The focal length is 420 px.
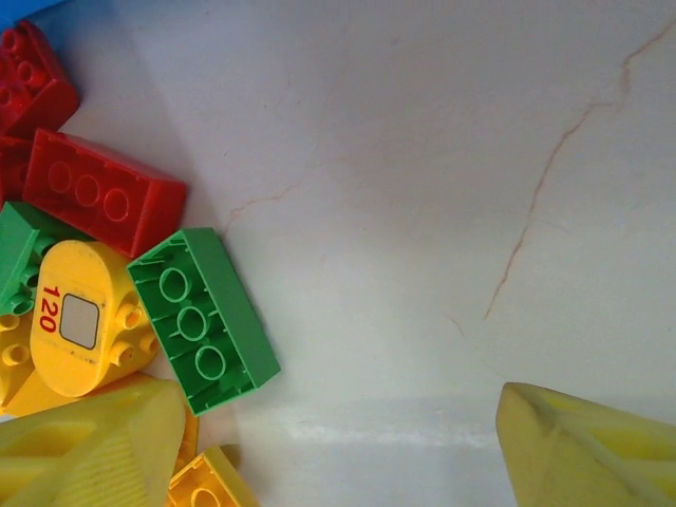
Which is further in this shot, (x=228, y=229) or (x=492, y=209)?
(x=228, y=229)

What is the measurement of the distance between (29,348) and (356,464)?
15.6cm

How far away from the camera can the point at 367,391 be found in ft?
0.51

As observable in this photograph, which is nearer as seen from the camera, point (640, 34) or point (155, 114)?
point (640, 34)

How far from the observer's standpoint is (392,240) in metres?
0.15

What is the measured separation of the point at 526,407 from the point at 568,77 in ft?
0.33

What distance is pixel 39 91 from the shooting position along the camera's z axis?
17.3cm

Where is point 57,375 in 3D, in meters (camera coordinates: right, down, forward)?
(-0.111, 0.049, 0.164)

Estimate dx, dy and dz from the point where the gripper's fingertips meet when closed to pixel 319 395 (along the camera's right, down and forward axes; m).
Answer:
(-0.008, 0.022, 0.068)

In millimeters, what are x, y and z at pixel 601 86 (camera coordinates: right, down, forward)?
(80, -50, 123)

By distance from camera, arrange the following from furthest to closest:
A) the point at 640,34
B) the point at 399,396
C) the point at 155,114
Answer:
the point at 155,114 → the point at 399,396 → the point at 640,34

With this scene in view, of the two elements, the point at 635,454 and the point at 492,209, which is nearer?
the point at 635,454

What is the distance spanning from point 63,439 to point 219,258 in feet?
0.30

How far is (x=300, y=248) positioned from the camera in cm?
16.0

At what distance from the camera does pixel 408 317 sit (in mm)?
148

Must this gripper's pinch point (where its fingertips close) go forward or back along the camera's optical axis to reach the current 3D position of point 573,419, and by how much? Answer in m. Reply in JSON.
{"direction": "back", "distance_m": 0.021}

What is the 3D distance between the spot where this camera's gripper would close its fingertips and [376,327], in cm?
6.0

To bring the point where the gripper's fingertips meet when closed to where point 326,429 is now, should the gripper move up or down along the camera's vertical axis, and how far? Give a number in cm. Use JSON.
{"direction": "down", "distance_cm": 3.5}

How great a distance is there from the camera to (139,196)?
0.513 ft

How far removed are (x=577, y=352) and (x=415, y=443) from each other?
0.06 metres

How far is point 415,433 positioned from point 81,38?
0.22 m

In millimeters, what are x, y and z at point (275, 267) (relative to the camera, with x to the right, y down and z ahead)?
(-24, 6, 164)

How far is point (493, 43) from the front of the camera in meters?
0.13

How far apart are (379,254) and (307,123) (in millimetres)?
56

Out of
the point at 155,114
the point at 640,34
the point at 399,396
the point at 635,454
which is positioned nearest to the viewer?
the point at 635,454

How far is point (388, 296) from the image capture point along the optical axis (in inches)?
5.90

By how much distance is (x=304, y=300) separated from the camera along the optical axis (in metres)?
0.16
